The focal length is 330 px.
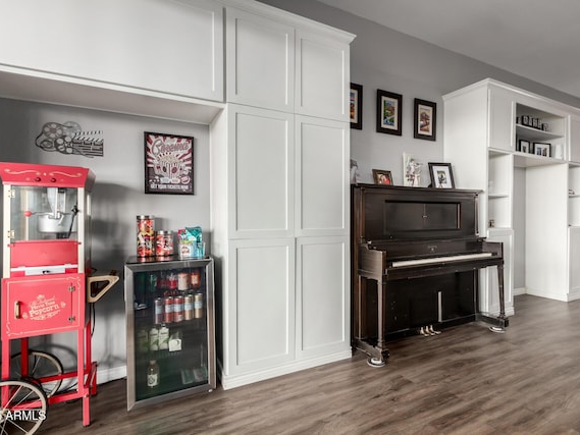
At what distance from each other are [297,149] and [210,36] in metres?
0.95

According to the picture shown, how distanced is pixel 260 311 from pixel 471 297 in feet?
8.33

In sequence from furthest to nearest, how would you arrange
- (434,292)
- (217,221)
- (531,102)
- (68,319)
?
(531,102)
(434,292)
(217,221)
(68,319)

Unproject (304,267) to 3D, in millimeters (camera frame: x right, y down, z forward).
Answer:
(113, 387, 2582)

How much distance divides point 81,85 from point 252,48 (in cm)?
111

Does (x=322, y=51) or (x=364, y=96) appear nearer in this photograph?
(x=322, y=51)

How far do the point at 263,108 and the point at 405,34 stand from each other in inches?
92.2

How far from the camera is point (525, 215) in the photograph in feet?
16.2

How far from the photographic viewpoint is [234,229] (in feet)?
7.63

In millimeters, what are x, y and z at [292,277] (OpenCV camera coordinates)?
(18, 455, 2524)

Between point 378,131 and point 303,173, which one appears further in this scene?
point 378,131

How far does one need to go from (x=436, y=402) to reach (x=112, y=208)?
8.38ft

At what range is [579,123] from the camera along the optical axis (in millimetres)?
4605

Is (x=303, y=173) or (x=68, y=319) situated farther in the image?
(x=303, y=173)

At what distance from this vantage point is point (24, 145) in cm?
222

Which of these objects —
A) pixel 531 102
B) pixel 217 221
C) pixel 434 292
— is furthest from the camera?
pixel 531 102

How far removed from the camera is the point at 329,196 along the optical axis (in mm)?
2673

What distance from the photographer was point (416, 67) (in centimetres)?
378

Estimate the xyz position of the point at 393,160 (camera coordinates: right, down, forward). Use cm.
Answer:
(114, -62, 361)

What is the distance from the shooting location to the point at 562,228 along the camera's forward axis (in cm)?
446

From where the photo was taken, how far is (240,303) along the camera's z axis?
7.71ft

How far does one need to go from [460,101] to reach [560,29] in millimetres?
1228

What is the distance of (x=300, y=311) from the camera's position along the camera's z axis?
2561 mm
